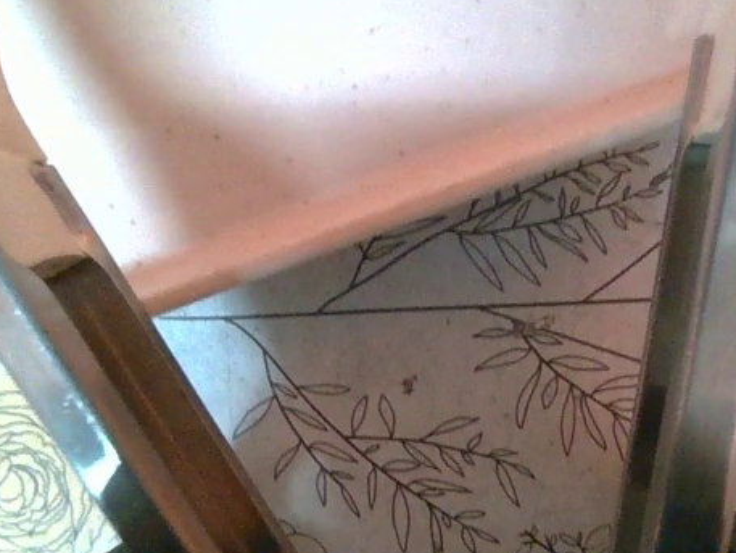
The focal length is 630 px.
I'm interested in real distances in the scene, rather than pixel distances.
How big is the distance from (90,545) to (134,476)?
0.048 m

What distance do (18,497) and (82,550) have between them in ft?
0.043

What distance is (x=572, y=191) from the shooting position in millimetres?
90

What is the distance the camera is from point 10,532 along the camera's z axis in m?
0.102

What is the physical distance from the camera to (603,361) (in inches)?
3.55

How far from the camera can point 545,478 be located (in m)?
0.092

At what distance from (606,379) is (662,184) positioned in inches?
1.17

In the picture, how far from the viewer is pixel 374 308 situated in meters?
0.094

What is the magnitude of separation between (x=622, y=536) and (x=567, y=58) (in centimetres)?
7.0

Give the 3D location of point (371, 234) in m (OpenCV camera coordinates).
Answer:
(0.001, -0.006, 0.091)

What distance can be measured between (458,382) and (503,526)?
0.023 metres

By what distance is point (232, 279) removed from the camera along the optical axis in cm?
9.2

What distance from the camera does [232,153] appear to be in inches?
3.66

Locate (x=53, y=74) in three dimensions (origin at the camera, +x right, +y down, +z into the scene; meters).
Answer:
(-0.045, -0.029, 0.096)

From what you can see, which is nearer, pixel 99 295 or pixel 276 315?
pixel 99 295

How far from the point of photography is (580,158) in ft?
0.295

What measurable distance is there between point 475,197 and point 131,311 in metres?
0.047

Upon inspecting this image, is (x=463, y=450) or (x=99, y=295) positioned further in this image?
(x=463, y=450)

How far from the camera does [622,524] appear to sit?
0.292 ft

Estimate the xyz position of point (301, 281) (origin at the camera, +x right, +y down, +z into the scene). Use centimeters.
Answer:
(-1.0, 0.1, 9.5)
